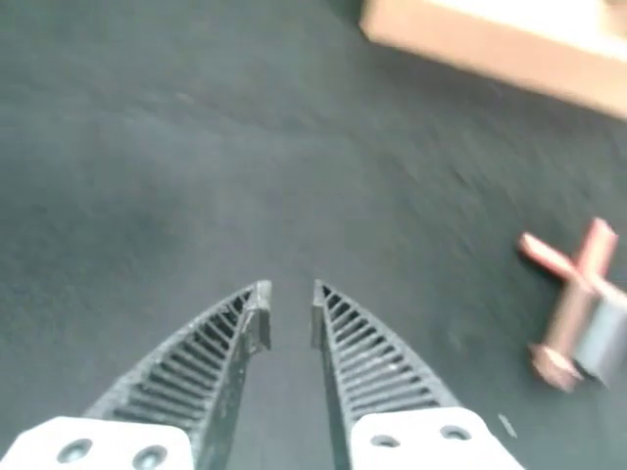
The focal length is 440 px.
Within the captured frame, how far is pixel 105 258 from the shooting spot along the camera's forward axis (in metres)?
0.20

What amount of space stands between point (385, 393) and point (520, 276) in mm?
148

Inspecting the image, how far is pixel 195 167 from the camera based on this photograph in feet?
0.69

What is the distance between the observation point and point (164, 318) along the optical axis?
19.6cm

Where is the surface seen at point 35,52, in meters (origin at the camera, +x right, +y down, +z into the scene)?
(-0.126, -0.083, 0.210)

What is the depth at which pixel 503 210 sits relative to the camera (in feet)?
0.71

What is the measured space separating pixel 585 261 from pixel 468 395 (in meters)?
0.08

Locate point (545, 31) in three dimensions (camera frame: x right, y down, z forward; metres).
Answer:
(0.113, -0.092, 0.209)

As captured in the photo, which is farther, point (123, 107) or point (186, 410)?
point (123, 107)

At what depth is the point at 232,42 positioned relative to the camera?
22.1 cm

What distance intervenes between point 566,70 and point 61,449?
9.98 inches

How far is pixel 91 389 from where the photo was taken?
0.19 meters

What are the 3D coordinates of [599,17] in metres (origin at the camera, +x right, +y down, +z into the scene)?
(0.159, -0.113, 0.238)

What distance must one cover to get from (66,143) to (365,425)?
18.7 centimetres

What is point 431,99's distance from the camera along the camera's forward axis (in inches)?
8.79

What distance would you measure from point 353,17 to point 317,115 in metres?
0.06

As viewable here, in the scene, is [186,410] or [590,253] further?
[590,253]

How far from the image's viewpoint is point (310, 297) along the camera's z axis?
0.20 meters

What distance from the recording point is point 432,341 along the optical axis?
0.670ft
